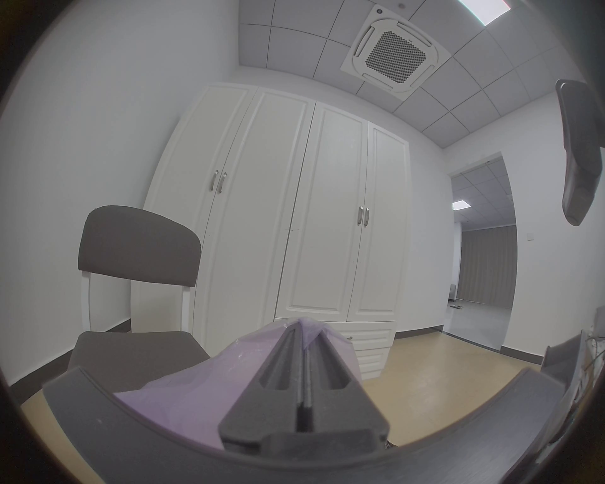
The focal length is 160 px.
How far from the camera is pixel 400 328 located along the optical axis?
1555 mm

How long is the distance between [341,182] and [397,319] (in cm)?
92.2

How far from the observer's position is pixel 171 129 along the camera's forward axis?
814 mm

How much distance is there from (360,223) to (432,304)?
1848mm

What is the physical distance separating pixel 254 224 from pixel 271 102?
2.570ft

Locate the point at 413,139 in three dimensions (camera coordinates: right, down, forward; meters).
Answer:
(1.589, -1.471, 1.795)

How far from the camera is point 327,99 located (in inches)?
59.24

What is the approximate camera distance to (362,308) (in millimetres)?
866

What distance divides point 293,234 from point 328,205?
24.5 cm

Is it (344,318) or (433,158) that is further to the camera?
(433,158)

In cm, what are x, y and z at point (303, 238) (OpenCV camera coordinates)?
(0.8, -2.4, 81.2)

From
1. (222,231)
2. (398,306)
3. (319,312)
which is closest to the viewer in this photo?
(222,231)

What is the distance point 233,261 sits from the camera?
28.79 inches

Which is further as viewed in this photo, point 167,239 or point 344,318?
point 344,318

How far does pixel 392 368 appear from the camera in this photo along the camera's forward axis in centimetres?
98.5

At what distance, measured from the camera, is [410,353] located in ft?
3.953

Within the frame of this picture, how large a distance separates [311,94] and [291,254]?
187.5cm

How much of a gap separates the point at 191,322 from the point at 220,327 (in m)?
0.146

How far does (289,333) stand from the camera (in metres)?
0.077

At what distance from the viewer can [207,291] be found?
2.278ft

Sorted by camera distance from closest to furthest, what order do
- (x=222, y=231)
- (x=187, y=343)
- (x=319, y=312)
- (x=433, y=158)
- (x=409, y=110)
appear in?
(x=187, y=343), (x=222, y=231), (x=319, y=312), (x=409, y=110), (x=433, y=158)

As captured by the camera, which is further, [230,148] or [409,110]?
[409,110]

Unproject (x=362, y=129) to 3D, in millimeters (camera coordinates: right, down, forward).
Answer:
(412, -770, 939)
